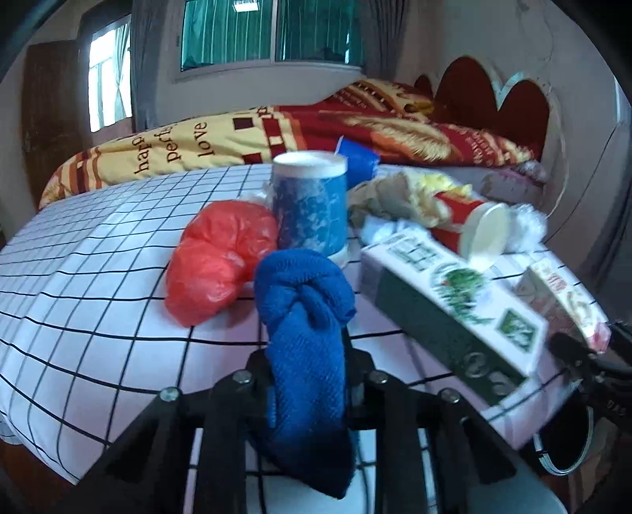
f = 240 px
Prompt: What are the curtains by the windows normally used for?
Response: Curtains are normally used to block light and give privacy.

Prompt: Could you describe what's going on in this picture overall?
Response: A black gripper is holding a piece of blue fabric over a bed covered with a white and dark grid-patterned sheet. Around it are a crumpled red plastic bag, a blue and white cup, a green and white box and other small items. Behind them lie a red and yellow patterned quilt and a headboard, with curtained windows further back.

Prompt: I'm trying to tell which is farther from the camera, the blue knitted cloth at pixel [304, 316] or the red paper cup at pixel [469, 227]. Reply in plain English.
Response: It's the red paper cup.

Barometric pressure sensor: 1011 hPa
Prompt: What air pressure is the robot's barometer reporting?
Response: The barometer is reporting 1011 hPa.

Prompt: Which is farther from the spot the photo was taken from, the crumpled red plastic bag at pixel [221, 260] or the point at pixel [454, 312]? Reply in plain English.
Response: That would be the crumpled red plastic bag.

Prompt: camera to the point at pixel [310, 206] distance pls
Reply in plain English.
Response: It's 15.7 cm away.

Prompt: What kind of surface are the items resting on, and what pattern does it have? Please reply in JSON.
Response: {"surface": "bed", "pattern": "white with dark grid lines"}

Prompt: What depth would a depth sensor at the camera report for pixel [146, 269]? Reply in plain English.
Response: Roughly 18.9 cm.

